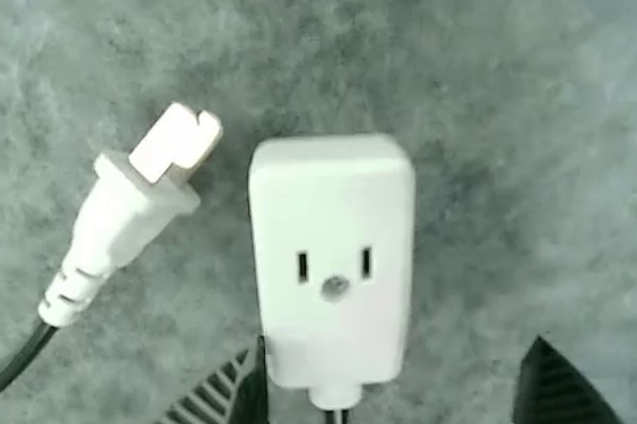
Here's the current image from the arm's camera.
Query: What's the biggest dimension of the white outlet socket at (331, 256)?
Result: 5.3 centimeters.
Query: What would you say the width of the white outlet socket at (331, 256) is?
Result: 2.8 centimeters.
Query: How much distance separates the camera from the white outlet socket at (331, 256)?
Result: 10.5 centimeters.
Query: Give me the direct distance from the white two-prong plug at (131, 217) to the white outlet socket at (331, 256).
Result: 4.1 centimeters.
